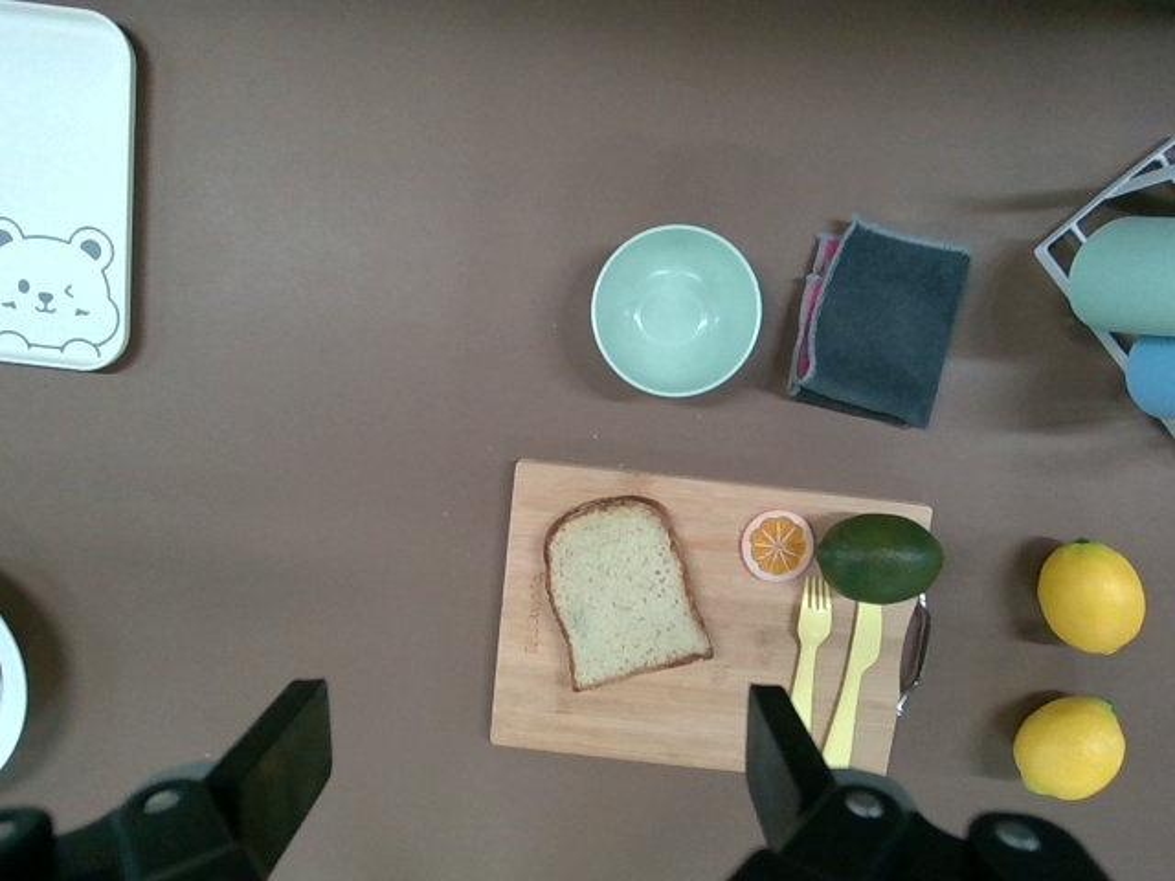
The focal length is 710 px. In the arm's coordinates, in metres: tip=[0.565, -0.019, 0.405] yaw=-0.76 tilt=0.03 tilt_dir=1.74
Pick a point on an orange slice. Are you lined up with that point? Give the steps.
Orange slice: at (777, 542)
Spot straight below the gripper: (587, 470)
Error right in the picture ≈ 0.150 m
Error up in the picture ≈ -0.058 m
Picture right, in the arm's axes = (cos(yaw), sin(yaw)) = (cos(-0.76), sin(-0.76)) = (0.725, -0.689)
Picture up, in the arm's axes = (-sin(yaw), cos(yaw)) = (0.689, 0.725)
Move = error right × picture right + error up × picture up = 0.150 × (0.725, -0.689) + (-0.058) × (0.689, 0.725) = (0.069, -0.145) m
Target = tip + move = (0.565, -0.019) + (0.069, -0.145) = (0.634, -0.164) m
Distance to move = √(0.069² + (-0.145)²) = 0.161 m
Lined up (within 0.02 m)? 0.161 ≥ 0.02, so no
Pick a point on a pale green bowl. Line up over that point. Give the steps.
Pale green bowl: at (674, 301)
Spot straight below the gripper: (587, 470)
Error right in the picture ≈ 0.068 m
Error up in the picture ≈ 0.131 m
Picture right, in the arm's axes = (cos(yaw), sin(yaw)) = (cos(-0.76), sin(-0.76)) = (0.725, -0.689)
Picture up, in the arm's axes = (-sin(yaw), cos(yaw)) = (0.689, 0.725)
Move = error right × picture right + error up × picture up = 0.068 × (0.725, -0.689) + 0.131 × (0.689, 0.725) = (0.140, 0.048) m
Target = tip + move = (0.565, -0.019) + (0.140, 0.048) = (0.705, 0.029) m
Distance to move = √(0.140² + 0.048²) = 0.148 m
Already lined up (within 0.02 m)? 0.148 ≥ 0.02, so no
